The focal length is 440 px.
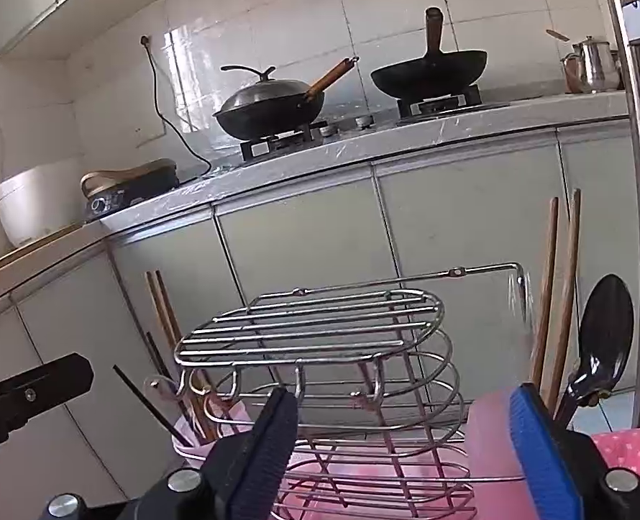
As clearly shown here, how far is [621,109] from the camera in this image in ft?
2.377

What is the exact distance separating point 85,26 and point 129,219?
0.990 meters

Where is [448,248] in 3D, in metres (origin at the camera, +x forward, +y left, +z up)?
(0.932, -0.275, 0.026)

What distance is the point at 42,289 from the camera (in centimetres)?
92.1

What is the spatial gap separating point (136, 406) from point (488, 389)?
3.177ft

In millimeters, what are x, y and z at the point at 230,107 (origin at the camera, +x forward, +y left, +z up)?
(1182, 262, 423)

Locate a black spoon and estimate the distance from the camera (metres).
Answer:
(608, 336), 0.151 metres

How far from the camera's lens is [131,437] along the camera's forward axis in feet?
3.581

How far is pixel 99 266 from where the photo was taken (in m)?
1.128

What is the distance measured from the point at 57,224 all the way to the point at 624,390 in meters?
1.722

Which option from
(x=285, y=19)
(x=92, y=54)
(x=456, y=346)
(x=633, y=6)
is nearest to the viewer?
(x=633, y=6)

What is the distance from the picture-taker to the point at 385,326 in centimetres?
19.8

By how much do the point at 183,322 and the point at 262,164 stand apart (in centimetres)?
50.3

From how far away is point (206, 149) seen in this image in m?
1.606

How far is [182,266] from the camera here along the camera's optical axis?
112.3cm

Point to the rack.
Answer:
(357, 432)

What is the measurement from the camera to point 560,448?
0.273ft

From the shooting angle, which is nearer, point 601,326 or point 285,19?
point 601,326

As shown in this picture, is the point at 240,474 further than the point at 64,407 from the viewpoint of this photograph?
No
